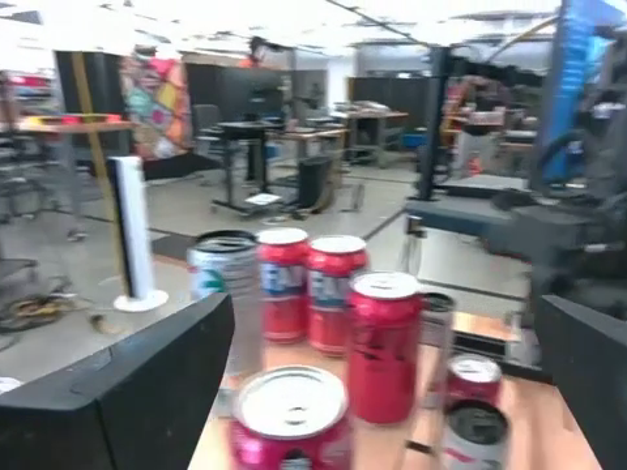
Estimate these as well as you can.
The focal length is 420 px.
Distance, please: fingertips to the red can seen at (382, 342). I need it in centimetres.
23.3 cm
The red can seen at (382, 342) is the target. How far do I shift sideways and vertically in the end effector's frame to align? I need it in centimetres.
right: 1.6 cm; down: 13.5 cm
